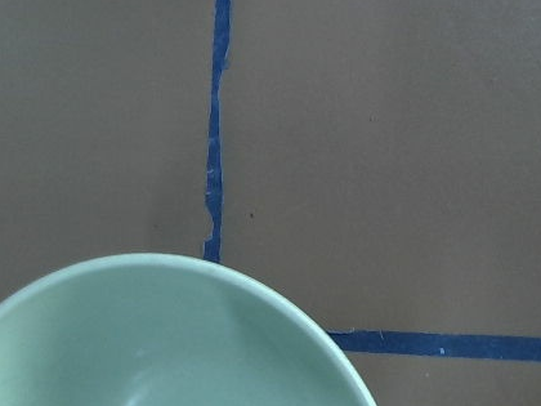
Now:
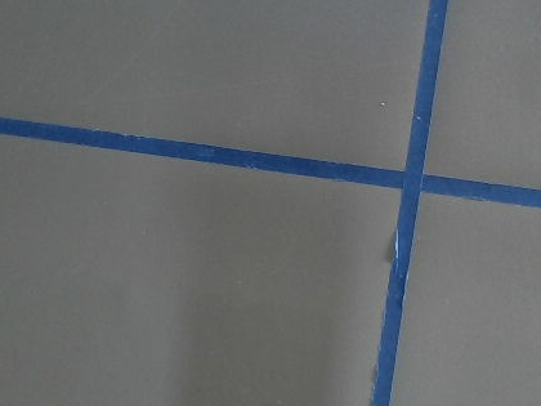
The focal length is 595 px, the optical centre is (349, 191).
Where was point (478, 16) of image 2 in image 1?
out of view
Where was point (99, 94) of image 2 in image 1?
out of view
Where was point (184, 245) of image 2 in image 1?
out of view
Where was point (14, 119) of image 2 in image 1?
out of view
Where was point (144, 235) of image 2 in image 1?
out of view
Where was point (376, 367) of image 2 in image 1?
out of view
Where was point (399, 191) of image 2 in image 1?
out of view
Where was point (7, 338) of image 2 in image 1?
out of view
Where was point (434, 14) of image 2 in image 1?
out of view
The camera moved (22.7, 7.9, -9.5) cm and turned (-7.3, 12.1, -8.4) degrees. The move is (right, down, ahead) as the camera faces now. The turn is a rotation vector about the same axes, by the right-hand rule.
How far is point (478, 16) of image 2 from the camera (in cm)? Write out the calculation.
Match in image 1: out of view, so can't triangulate
Depth ≈ 33.6 cm
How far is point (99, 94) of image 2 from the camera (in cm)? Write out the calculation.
Match in image 1: out of view, so can't triangulate
Depth ≈ 35.3 cm
